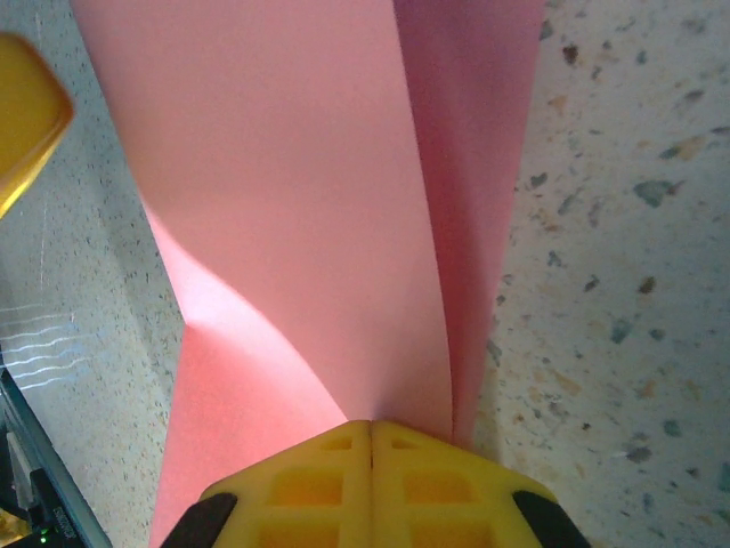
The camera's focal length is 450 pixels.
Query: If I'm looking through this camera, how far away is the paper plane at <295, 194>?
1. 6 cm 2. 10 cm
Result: 2. 10 cm
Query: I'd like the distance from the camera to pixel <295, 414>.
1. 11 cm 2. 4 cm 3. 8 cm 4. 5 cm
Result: 1. 11 cm
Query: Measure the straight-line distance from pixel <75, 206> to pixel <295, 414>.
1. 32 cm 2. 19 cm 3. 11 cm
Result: 2. 19 cm
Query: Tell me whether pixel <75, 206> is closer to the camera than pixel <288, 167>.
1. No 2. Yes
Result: 1. No
